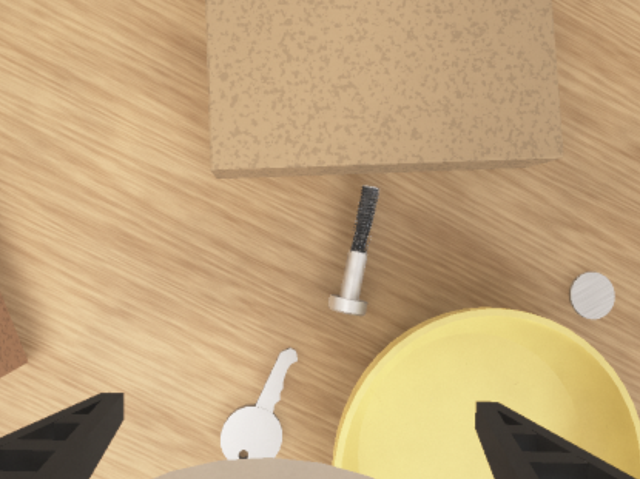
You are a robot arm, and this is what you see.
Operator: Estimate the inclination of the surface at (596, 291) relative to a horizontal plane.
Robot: 0°
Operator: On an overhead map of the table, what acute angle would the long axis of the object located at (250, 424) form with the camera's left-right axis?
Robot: 73°
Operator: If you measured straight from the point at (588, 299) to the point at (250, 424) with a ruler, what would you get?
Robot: 6 inches
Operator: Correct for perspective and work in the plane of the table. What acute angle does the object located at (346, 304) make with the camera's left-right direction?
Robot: 78°
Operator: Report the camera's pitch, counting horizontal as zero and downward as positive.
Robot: 84°
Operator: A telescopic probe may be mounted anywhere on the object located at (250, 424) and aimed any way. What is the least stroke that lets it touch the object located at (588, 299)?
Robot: 5 inches
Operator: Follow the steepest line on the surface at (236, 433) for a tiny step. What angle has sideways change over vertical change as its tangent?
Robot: 90°
